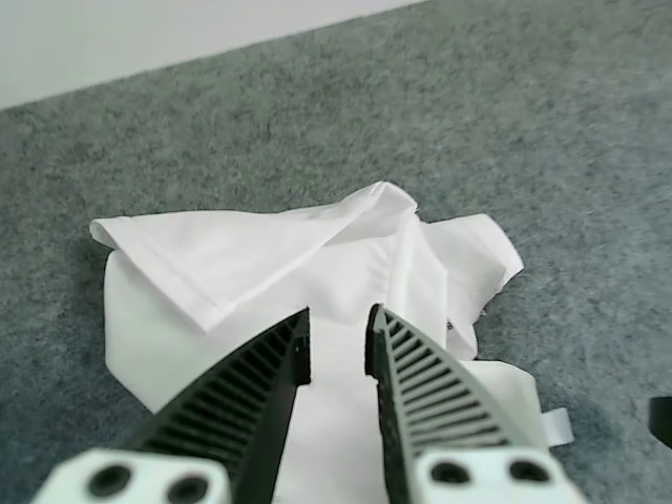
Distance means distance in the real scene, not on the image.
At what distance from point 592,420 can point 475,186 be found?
151mm

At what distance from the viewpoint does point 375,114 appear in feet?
1.11

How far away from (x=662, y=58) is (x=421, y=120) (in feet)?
0.67

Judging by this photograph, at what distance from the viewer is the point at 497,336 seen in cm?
26.1

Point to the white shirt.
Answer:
(242, 264)

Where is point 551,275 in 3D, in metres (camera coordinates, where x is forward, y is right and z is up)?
(0.279, 0.126, -0.014)

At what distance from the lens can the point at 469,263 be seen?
10.54 inches

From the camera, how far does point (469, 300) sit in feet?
0.86

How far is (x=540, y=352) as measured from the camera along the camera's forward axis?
0.26m

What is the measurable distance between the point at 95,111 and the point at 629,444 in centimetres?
38.4

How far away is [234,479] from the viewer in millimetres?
76

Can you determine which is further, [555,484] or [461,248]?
[461,248]

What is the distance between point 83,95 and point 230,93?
10.6 cm

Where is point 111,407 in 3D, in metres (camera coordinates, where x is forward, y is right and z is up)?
(0.241, -0.113, -0.079)

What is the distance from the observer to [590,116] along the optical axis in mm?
339

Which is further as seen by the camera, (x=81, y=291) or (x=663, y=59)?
(x=663, y=59)

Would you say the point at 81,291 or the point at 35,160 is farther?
the point at 35,160

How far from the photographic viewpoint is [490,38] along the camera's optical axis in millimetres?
378
